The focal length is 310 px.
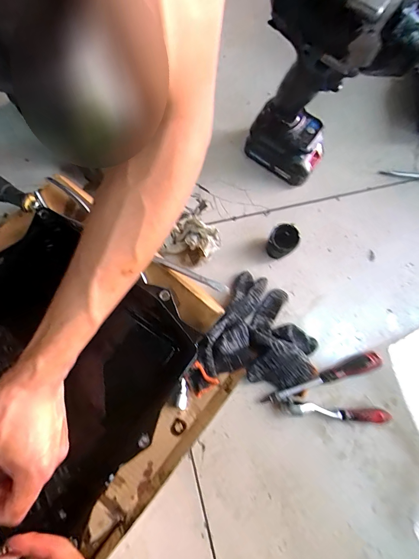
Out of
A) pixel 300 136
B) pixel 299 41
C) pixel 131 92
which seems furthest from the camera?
pixel 300 136

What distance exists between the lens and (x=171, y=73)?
189 mm

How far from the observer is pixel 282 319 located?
433mm

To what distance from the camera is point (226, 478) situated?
0.387m

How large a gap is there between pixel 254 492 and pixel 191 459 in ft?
0.286

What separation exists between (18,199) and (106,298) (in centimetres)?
24.1

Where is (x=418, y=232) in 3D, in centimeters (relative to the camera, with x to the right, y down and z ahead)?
(30.0, -6.7, 44.7)

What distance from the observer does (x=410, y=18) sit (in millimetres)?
265

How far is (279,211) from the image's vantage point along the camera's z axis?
1.511ft

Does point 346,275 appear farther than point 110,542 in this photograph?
Yes

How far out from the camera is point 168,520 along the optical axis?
0.373m

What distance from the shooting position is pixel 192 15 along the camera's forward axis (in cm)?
17.0

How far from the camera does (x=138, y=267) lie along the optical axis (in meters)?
0.264

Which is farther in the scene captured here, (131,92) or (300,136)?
(300,136)

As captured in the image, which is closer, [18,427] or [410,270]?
[18,427]

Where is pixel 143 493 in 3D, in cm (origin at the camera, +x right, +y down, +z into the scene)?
(-7.8, 25.5, 37.2)

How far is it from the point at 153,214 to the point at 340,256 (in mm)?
311

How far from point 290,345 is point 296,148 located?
264mm

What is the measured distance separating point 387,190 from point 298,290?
208 mm

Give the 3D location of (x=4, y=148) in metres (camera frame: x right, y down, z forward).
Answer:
(-0.315, -0.200, 0.478)

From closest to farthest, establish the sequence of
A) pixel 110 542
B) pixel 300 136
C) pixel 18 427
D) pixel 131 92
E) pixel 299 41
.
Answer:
1. pixel 131 92
2. pixel 18 427
3. pixel 299 41
4. pixel 110 542
5. pixel 300 136

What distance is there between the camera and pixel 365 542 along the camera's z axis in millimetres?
373

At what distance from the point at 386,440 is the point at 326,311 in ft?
0.578
